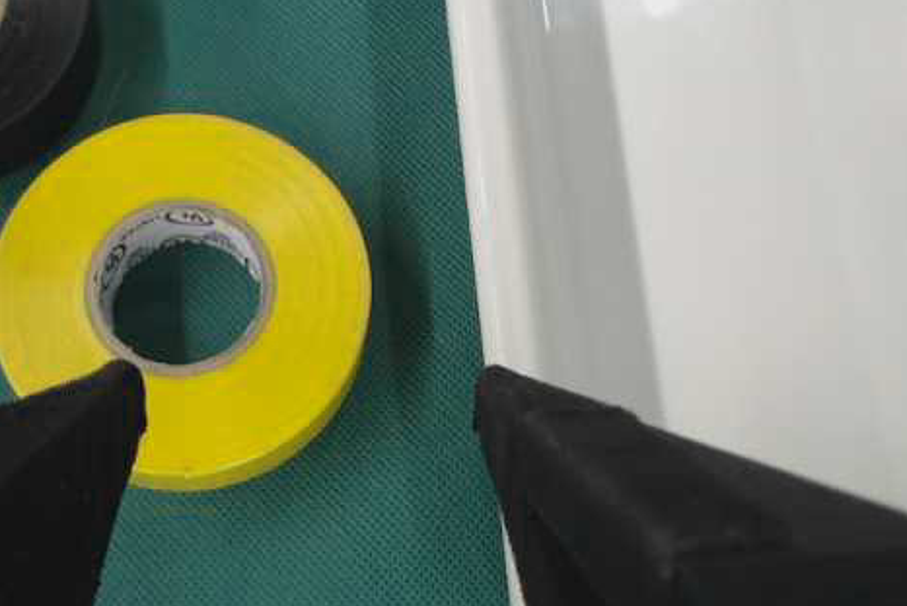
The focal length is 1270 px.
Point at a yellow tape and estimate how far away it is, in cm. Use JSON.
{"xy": [156, 182], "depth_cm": 24.9}
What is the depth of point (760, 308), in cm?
26.2
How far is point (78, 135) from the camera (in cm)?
27.3
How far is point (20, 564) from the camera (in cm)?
11.3
